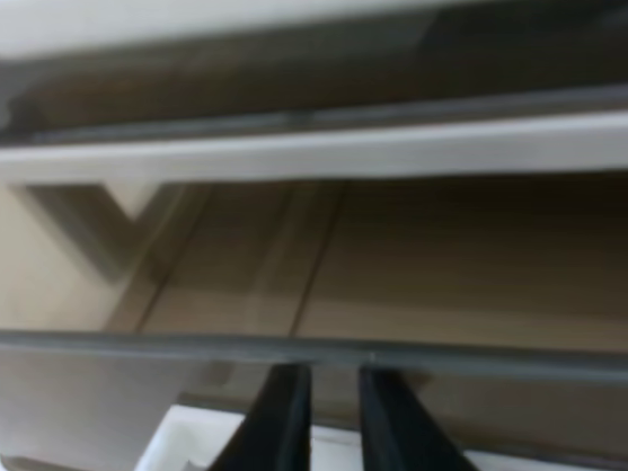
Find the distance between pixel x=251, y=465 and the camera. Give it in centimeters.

Somewhere near 8.3 centimeters.

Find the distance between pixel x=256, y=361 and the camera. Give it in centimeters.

Somewhere near 12.2 centimeters.

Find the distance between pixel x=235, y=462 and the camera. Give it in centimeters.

Somewhere near 8.4 centimeters.

